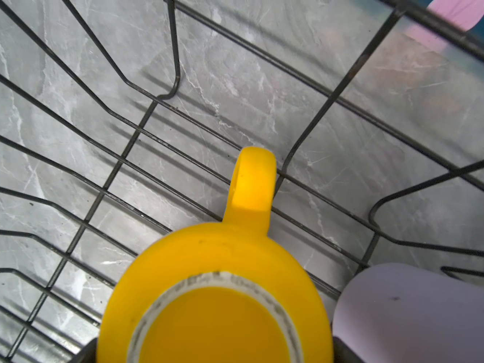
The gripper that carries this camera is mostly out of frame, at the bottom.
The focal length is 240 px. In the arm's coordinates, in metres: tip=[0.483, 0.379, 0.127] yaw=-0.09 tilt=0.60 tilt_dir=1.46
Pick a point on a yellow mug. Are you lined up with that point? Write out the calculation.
Yellow mug: pixel (216, 348)
Going straight down, the gripper lands at: (211, 349)
Offset right in the picture ≈ 0.000 m
Offset up in the picture ≈ 0.009 m
Picture right, in the arm's axes = (cos(yaw), sin(yaw)) = (cos(-0.09), sin(-0.09)) = (0.996, -0.090)
Picture up, in the arm's axes = (-sin(yaw), cos(yaw)) = (0.090, 0.996)
Move = offset right × picture right + offset up × picture up = 0.000 × (0.996, -0.090) + 0.009 × (0.090, 0.996) = (0.001, 0.009) m
New position = tip + move = (0.483, 0.379) + (0.001, 0.009) = (0.484, 0.388) m
Length of the move = √(0.001² + 0.009²) = 0.009 m
Lined up (within 0.02 m)? 0.009 < 0.02, so yes
